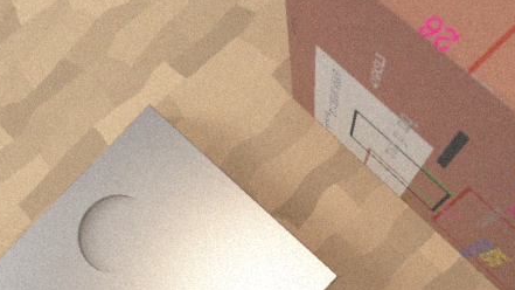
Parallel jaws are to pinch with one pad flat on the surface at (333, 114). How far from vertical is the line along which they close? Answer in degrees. 90
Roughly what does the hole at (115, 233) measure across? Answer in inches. 1
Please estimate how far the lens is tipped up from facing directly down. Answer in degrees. 19
